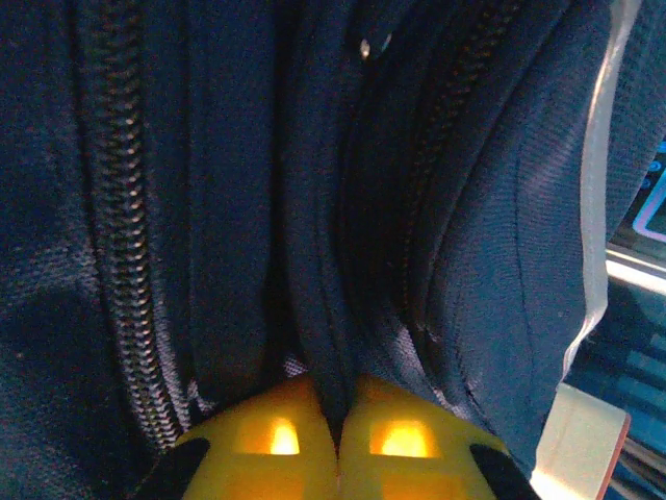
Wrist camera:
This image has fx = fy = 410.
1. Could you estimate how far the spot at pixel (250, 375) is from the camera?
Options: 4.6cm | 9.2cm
9.2cm
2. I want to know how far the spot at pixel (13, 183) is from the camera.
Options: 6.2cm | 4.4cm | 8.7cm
6.2cm
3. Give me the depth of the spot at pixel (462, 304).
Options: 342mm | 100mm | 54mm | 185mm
100mm
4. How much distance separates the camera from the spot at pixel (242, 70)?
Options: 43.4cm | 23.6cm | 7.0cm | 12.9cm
7.0cm
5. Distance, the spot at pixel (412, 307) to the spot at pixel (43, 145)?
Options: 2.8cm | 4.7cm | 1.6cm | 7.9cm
7.9cm
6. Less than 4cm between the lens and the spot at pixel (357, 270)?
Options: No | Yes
No
